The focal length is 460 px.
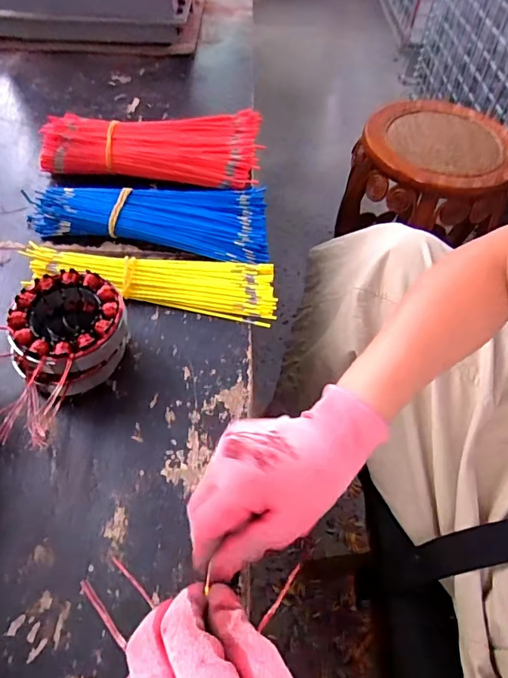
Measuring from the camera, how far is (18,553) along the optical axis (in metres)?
0.316

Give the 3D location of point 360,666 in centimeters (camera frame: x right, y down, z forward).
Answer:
(17.5, 53.6, 75.0)

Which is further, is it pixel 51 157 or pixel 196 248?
pixel 51 157

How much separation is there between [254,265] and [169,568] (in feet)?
0.913

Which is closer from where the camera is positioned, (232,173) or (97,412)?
(97,412)

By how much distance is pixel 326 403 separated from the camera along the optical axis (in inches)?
12.54

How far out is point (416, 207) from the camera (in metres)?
0.894

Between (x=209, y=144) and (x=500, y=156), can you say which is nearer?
(x=209, y=144)

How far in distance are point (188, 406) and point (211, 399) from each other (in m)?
0.020

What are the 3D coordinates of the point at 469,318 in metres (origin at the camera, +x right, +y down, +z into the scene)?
(0.164, -0.015, 0.349)

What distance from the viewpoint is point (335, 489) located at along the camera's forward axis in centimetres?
29.2

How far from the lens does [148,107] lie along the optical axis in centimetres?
64.2

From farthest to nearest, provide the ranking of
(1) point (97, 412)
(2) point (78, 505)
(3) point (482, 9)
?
(3) point (482, 9)
(1) point (97, 412)
(2) point (78, 505)

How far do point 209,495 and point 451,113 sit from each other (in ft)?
3.330

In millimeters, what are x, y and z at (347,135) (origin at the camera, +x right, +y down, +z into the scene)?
(368, -800, 1803)

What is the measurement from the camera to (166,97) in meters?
0.662

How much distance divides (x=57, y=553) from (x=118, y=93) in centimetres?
60.8

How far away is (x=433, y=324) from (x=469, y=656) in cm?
26.6

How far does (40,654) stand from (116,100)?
2.139 ft

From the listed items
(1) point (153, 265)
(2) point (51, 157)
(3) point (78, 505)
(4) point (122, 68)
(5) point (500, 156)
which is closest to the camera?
(3) point (78, 505)

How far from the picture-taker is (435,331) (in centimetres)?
34.7

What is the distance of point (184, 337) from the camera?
16.55 inches

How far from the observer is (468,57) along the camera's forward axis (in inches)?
43.87
